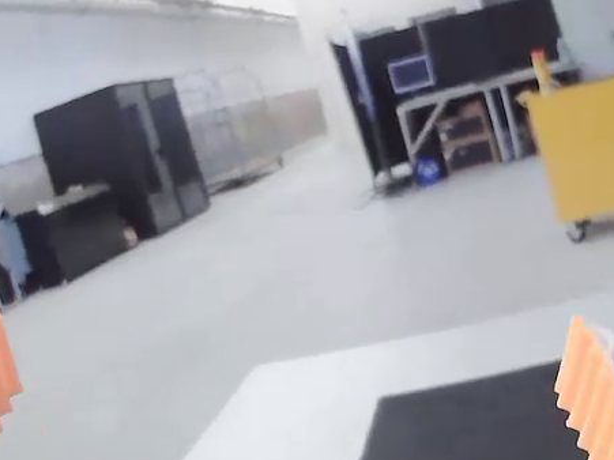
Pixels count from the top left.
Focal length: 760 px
<question>Is the point at 279,132 more distant from the camera than 60ft?</question>
<answer>No</answer>
<question>How far is the point at 582,29 from where the picture was taken?</question>
<answer>21.1ft</answer>
<question>The point at 262,86 is how far from the camera?</question>
<answer>31.4ft</answer>
<question>What's the camera's distance to the point at 428,173?</question>
<answer>23.5ft</answer>
<question>Checking: how far is the point at 477,159 from the point at 108,301?</question>
<answer>12.7ft</answer>
<question>Which is closer to the camera if you compare the point at 86,396 and the point at 108,301?</question>
<answer>The point at 86,396</answer>
<question>How far into the scene is the point at 477,159, counting from the camera?</question>
<answer>24.1ft</answer>
